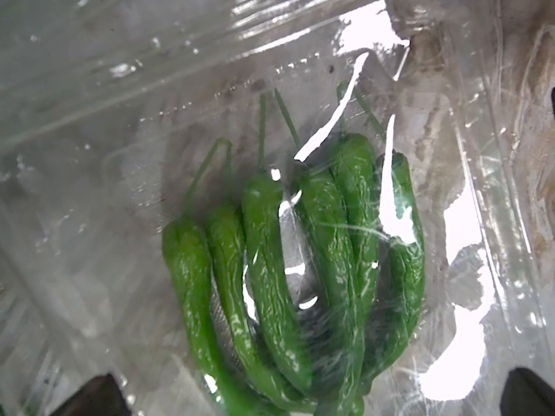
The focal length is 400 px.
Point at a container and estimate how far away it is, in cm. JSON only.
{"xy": [87, 147], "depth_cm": 14.6}
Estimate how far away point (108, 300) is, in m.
0.16
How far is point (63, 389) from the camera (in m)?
0.16
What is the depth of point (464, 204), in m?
0.19
